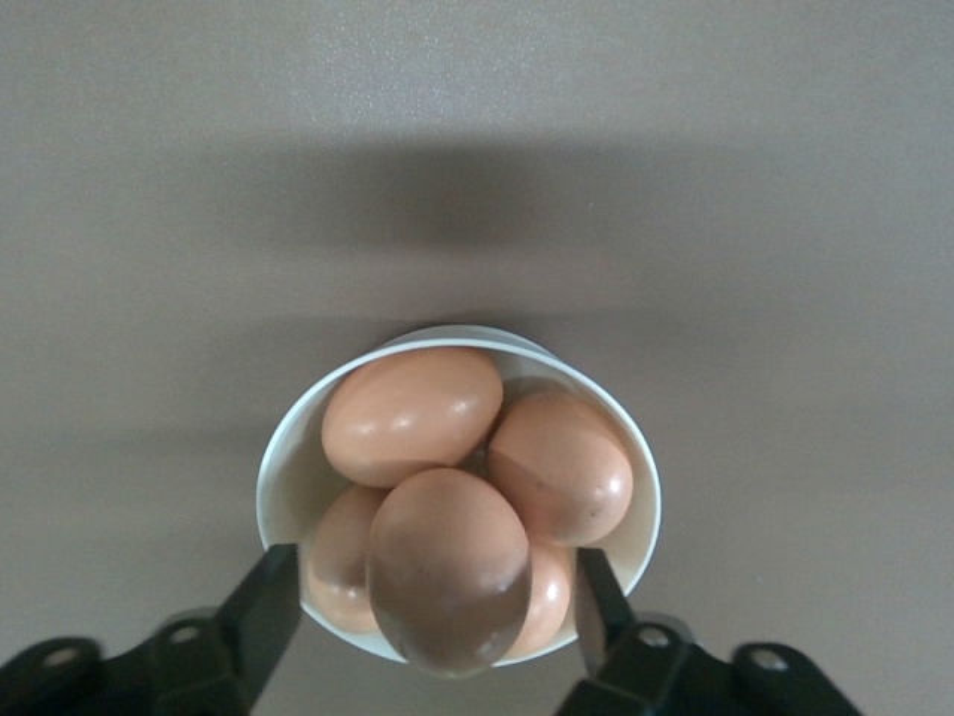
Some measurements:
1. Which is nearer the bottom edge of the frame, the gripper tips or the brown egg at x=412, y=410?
the gripper tips
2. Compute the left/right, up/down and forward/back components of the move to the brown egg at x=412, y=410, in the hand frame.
9 millimetres to the left, 45 millimetres up, 6 millimetres forward
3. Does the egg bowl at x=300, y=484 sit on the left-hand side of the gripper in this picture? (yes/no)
yes
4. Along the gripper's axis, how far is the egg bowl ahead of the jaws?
24 millimetres
